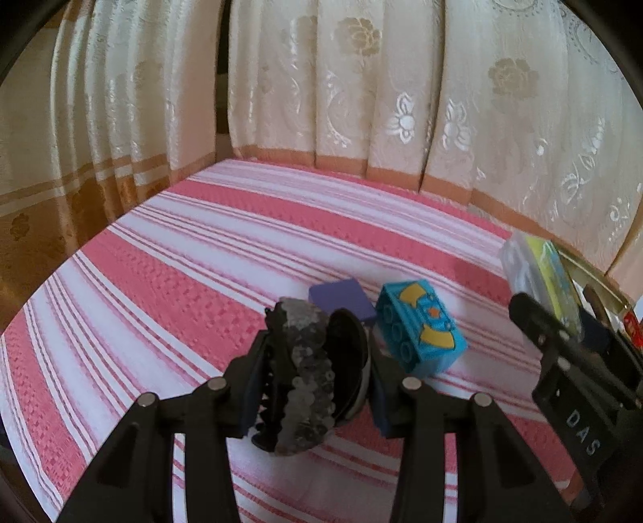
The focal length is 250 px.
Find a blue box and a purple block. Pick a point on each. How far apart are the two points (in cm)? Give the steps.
Blue box: pixel (418, 329), depth ~ 13.6 cm
Purple block: pixel (331, 297), depth ~ 16.9 cm
Difference across the image ~ 5.4 cm
Depth difference = 16.9 - 13.6 = 3.3 cm
Straight-line distance = sqrt(difference across the image**2 + depth difference**2) = sqrt(5.4**2 + 3.3**2) = 6.3 cm
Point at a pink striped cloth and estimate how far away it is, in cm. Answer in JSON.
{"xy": [155, 305], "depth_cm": 17.1}
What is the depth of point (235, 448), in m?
0.105
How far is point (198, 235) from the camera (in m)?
0.247
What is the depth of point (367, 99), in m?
0.312
